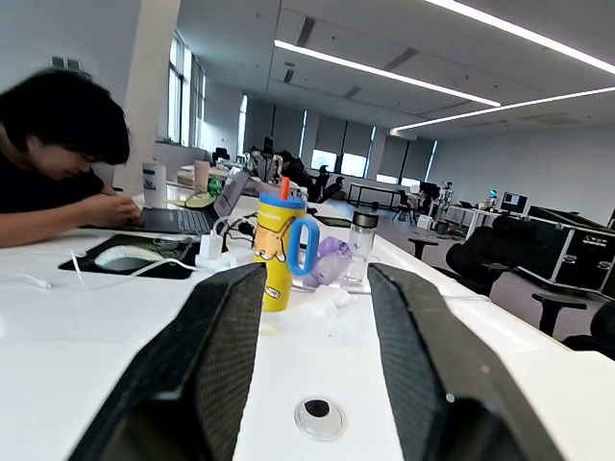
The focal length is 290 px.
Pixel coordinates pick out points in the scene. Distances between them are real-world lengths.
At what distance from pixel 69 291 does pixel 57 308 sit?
6.4cm

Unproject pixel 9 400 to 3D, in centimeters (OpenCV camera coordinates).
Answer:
(-29.3, 14.3, 27.2)

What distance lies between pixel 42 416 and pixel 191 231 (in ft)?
2.244

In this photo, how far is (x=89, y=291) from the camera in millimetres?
499

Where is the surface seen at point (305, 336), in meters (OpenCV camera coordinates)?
(-0.014, 0.143, 0.483)

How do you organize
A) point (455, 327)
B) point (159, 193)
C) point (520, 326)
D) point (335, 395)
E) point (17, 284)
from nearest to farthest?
1. point (455, 327)
2. point (335, 395)
3. point (17, 284)
4. point (520, 326)
5. point (159, 193)

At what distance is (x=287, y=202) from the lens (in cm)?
49.4

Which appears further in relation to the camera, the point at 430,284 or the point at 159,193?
the point at 159,193

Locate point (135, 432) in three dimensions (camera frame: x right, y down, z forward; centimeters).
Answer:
(-3.0, 3.1, 4.9)

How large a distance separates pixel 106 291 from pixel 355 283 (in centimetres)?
51.9

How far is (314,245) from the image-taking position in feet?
1.598

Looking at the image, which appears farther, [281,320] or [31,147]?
[31,147]

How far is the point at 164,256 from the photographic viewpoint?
68.1 cm

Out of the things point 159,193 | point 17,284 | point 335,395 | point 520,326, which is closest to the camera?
point 335,395

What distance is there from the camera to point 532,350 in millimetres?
569

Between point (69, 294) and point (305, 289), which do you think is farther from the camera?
point (305, 289)

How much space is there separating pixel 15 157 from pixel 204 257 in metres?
0.516

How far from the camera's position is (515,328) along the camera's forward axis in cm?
65.2

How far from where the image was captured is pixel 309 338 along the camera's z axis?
1.571ft

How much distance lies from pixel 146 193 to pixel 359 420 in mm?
1213

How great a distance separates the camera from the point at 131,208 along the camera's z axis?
2.625 feet

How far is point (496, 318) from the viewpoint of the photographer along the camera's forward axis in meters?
0.688

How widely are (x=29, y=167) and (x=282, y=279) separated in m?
0.717
